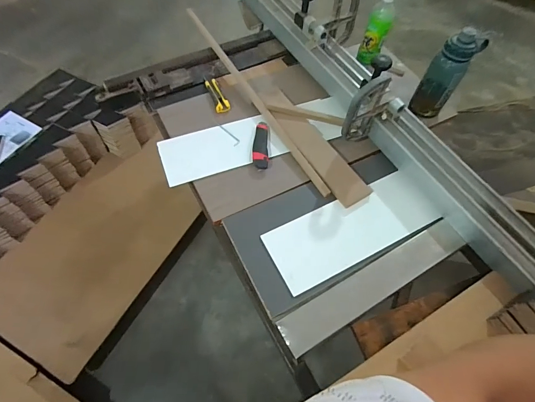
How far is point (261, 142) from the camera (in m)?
0.84
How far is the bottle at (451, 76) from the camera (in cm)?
84.5
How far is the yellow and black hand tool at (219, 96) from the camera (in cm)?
92.8
